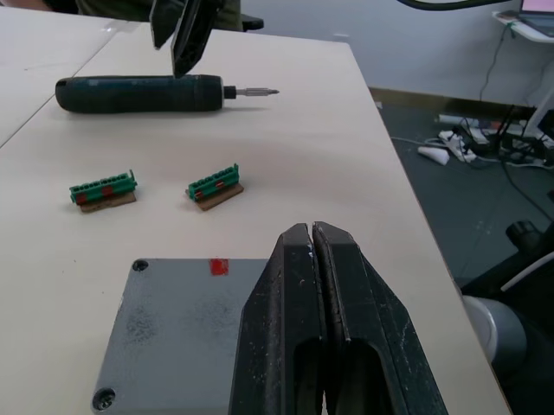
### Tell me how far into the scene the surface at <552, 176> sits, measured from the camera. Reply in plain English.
Looking through the camera, the surface at <552, 176> is about 140.0 cm away.

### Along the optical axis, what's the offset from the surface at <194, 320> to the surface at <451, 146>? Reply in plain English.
The distance from the camera to the surface at <451, 146> exceeds that to the surface at <194, 320> by 128.6 cm.

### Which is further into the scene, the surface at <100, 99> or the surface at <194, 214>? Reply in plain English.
Of the surface at <100, 99> and the surface at <194, 214>, the one farther from the camera is the surface at <100, 99>.

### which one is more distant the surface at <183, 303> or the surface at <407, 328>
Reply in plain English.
Out of the surface at <183, 303> and the surface at <407, 328>, the one further from the camera is the surface at <183, 303>.

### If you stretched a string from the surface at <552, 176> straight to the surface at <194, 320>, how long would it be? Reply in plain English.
Between the surface at <552, 176> and the surface at <194, 320>, the distance is 174.0 cm.

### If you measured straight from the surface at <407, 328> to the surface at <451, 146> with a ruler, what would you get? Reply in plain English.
The vector from the surface at <407, 328> to the surface at <451, 146> has a length of 156.2 cm.

